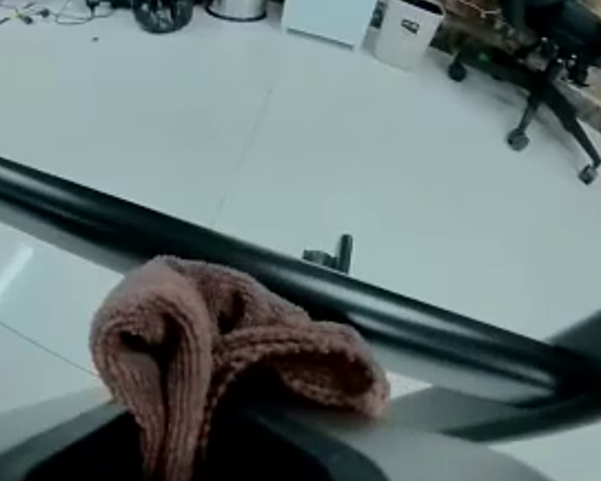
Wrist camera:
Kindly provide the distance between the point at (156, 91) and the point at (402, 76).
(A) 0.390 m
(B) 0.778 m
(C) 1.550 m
B
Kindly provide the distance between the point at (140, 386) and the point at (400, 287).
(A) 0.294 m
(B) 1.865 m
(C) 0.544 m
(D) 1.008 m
C
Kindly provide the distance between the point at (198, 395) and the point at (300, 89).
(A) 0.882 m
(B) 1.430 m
A
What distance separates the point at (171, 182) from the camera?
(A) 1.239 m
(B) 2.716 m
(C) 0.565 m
C
